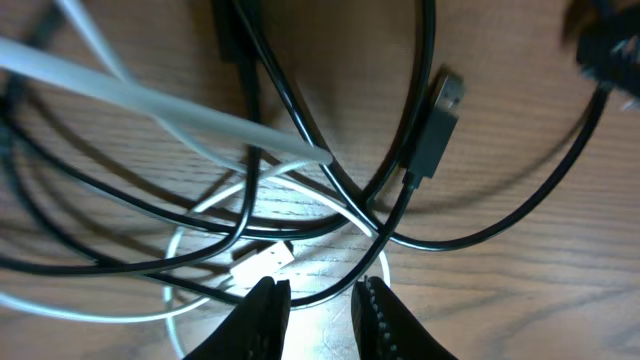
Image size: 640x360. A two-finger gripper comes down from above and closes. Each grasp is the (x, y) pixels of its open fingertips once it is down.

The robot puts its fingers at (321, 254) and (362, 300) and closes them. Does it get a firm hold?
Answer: Yes

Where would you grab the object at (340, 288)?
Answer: [[312, 262], [359, 301]]

